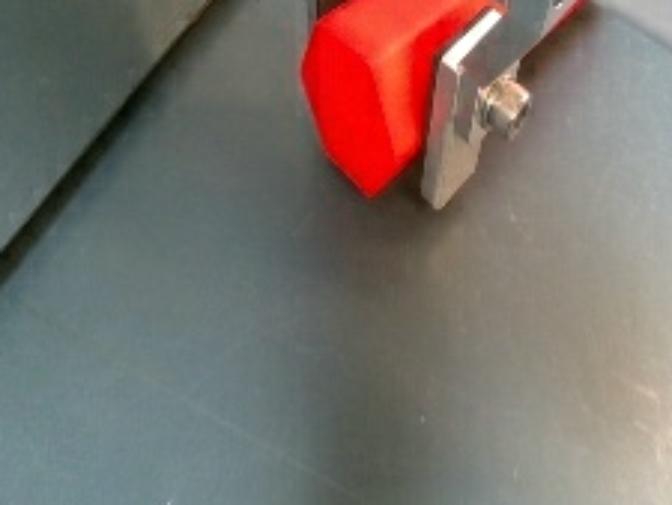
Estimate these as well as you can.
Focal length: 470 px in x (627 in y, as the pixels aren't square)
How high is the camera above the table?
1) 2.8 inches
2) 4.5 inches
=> 2)
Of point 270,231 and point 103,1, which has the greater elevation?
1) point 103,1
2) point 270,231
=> 1)
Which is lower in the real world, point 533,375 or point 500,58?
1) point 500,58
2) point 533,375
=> 2)
